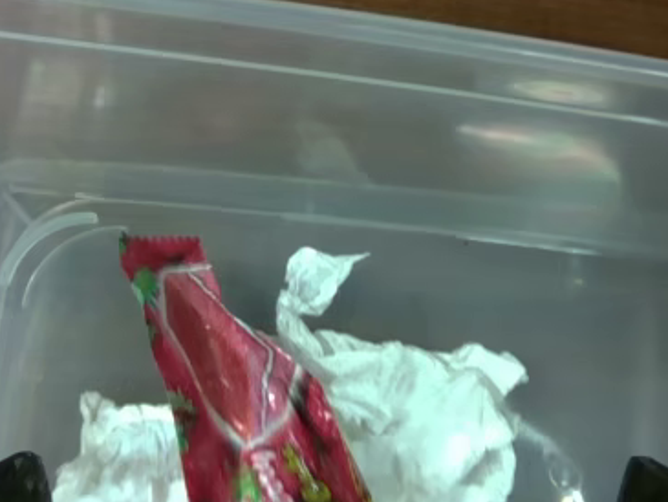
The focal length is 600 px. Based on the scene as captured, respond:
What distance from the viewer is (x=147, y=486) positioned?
0.166 meters

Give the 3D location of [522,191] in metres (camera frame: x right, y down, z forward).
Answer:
(0.059, -0.019, 0.186)

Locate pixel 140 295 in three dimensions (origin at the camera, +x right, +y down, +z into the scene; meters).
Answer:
(-0.059, 0.014, 0.180)

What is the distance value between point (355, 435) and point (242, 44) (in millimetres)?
108

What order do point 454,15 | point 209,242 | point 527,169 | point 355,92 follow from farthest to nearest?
point 454,15
point 209,242
point 527,169
point 355,92

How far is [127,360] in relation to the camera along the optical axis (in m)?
0.195

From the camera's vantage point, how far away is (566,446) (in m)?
0.210

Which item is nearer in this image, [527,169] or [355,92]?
[355,92]

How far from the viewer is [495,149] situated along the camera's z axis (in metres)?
0.162

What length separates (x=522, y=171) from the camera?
0.173 metres

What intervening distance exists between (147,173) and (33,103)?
43mm

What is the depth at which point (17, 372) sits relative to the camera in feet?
0.625

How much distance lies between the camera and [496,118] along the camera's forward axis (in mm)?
147

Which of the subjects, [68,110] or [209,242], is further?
[209,242]

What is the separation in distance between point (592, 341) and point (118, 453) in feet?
0.553

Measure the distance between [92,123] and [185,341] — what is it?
0.066m

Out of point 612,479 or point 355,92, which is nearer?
point 355,92

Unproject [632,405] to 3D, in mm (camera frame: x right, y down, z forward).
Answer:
(110, 57, 217)

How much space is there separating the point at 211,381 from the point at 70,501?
2.11 inches

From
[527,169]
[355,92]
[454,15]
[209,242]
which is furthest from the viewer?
[454,15]

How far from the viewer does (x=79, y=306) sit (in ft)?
0.647

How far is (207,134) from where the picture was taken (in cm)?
16.4

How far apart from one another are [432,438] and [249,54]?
4.68 inches
